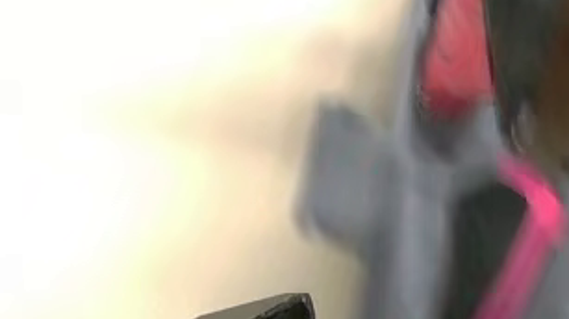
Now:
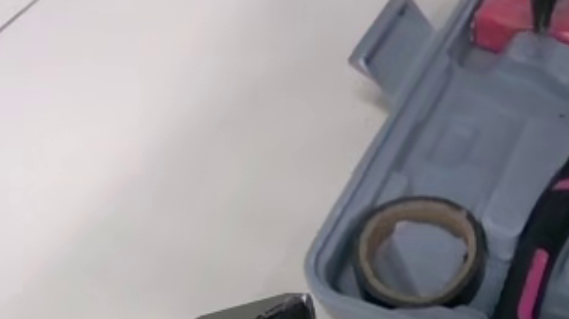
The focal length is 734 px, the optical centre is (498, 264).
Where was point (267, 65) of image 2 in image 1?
[164, 194]
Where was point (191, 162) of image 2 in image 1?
out of view
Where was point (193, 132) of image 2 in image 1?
out of view
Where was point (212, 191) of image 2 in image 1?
out of view
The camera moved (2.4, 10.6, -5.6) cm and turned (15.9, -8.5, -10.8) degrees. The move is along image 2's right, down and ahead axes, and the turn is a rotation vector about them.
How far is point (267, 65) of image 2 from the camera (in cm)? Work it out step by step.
Same point in image 1: (164, 194)
Lens distortion: small
Corrected for the turn = (164, 194) rotated by (-15.9, 8.5, 10.8) degrees = (287, 348)
Parallax in y = 348 - 65 = 283 px
Pixels from centre = 348 - 264 = 84 px
Depth = (focal length × move down - pixels from centre × move ahead) / parallax = (734 × 10.6 - 84 × (-5.6)) / 283 = (7780.4 - (-470.4)) / 283 = 8250.8 / 283 = 29.2 cm
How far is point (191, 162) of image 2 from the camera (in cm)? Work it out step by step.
Same point in image 1: out of view, so can't triangulate
Depth by eye ≈ 26.0 cm
